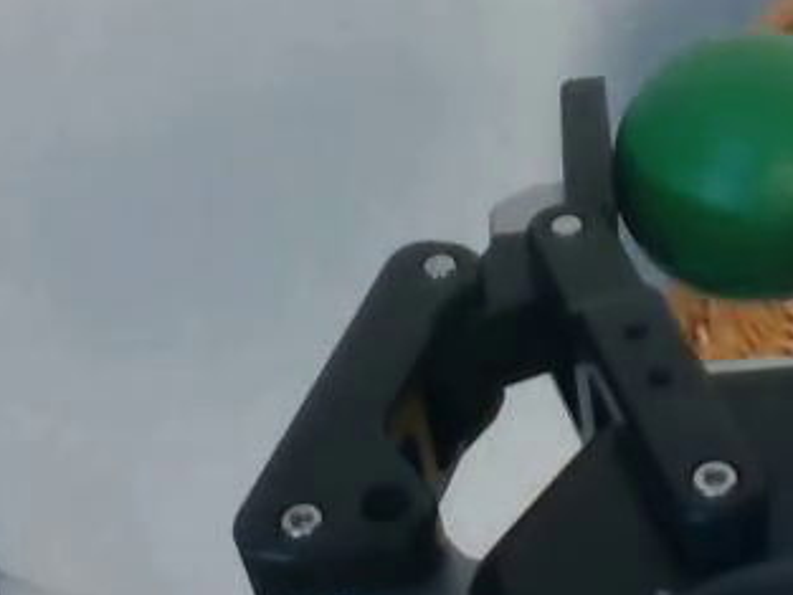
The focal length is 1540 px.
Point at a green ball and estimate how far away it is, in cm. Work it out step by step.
Pixel: (751, 153)
Edges: (752, 36), (752, 297)
Size in pixels = 297 - 36 = 261 px
True size ≈ 3.4 cm
Depth = focal length * true size / size in pixels = 1540 * 3.4 / 261 = 20.1 cm
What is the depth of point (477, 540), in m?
0.574
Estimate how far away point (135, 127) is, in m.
0.460
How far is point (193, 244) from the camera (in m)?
0.489
